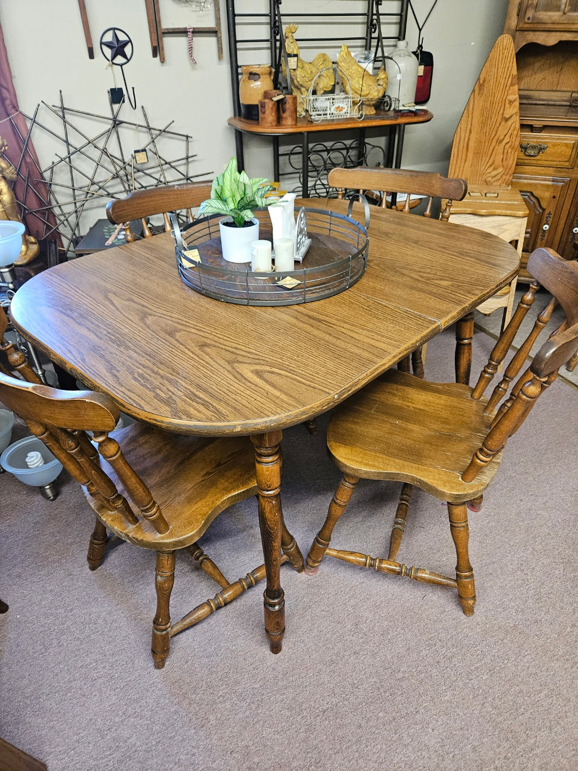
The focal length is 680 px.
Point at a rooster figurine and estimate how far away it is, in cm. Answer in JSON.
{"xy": [307, 71], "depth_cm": 281.6}
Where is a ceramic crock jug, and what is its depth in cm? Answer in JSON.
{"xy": [405, 73], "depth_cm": 293.0}
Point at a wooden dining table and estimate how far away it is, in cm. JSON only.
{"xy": [257, 345], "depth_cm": 153.6}
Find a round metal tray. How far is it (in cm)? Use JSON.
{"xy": [266, 289], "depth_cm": 171.1}
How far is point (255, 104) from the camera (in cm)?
274.6
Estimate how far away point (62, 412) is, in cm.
133.0
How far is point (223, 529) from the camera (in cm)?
202.6
